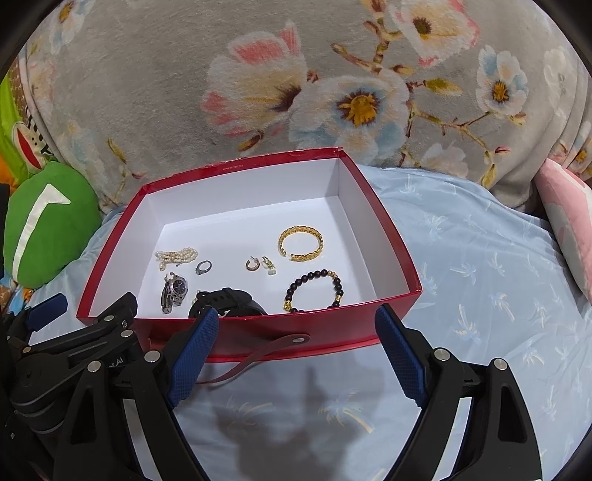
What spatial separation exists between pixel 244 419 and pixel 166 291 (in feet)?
0.604

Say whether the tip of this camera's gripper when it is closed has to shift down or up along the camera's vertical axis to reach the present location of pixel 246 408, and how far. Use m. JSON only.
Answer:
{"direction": "down", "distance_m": 0.112}

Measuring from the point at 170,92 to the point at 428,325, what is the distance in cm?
50.1

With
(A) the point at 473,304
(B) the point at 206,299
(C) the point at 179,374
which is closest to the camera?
(C) the point at 179,374

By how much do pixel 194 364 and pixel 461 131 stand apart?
0.516m

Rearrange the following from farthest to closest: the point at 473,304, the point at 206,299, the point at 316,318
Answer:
the point at 473,304 > the point at 206,299 > the point at 316,318

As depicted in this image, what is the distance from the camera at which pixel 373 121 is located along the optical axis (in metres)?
0.336

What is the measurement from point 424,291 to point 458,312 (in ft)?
0.185

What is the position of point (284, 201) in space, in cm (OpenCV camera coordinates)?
(-2.2, -7.6, 37.1)

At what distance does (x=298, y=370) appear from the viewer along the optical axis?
20.1 centimetres

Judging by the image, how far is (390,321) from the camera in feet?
0.291

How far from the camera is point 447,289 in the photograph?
254 mm

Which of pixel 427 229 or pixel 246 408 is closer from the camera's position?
pixel 246 408

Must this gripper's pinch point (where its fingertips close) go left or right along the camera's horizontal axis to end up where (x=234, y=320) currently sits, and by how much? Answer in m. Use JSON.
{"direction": "left", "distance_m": 0.044}

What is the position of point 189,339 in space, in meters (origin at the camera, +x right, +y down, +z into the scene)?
(-0.042, 0.035, 0.078)

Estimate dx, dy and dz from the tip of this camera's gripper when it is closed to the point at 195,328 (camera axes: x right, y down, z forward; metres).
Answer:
(-0.043, -0.003, -0.045)

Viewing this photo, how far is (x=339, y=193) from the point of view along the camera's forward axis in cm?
35.8

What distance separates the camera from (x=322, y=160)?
1.060ft

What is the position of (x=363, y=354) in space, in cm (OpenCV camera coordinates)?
(6.6, 10.7, 20.8)

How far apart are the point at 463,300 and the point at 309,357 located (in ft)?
0.696

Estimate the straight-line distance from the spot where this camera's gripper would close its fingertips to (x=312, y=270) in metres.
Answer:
0.152

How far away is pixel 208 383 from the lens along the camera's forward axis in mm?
189

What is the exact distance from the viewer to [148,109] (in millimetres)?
284

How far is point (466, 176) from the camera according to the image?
0.397 metres

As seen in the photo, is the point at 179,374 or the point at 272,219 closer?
the point at 179,374

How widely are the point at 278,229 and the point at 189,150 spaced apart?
0.243 metres

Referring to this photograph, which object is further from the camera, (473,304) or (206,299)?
(473,304)
